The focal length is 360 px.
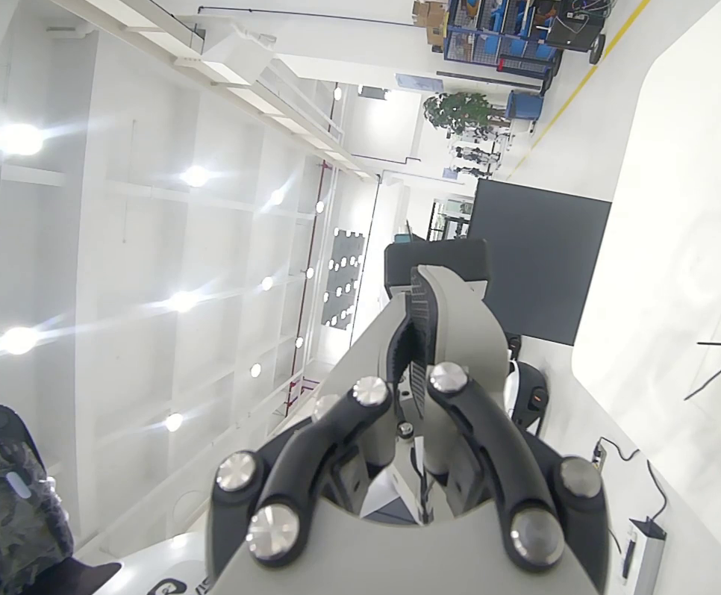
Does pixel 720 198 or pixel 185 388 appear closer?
pixel 720 198

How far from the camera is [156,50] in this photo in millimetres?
3033

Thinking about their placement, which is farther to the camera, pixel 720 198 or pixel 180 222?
pixel 180 222

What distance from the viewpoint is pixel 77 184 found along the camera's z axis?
2.907 m

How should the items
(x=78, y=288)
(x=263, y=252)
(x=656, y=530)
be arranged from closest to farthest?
(x=656, y=530)
(x=78, y=288)
(x=263, y=252)

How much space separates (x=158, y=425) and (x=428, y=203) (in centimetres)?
524.4

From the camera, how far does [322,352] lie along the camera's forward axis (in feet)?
23.211

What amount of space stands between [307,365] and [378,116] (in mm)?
4809

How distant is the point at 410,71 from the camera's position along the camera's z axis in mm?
3715

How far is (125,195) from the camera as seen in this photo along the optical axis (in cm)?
328.9

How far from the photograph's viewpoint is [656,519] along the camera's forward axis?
3.736ft

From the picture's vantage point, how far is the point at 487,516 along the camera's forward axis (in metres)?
0.061

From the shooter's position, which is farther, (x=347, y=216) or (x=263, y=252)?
(x=347, y=216)

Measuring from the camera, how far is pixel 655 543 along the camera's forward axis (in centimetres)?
103.5

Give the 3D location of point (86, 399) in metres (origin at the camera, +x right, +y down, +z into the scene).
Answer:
(-2.485, 0.924, 3.422)

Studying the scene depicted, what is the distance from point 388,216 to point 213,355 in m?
3.833

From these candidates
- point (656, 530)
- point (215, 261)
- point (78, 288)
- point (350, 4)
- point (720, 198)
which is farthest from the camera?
point (215, 261)

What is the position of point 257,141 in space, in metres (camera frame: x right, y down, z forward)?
(-1.246, -1.999, 4.615)

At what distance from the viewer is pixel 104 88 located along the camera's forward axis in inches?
113.05

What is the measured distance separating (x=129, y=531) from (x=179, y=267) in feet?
10.098

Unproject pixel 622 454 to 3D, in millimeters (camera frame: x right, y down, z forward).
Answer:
(1177, 703, 1448)

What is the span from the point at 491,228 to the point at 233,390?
15.960ft

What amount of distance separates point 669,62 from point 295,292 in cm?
631.1
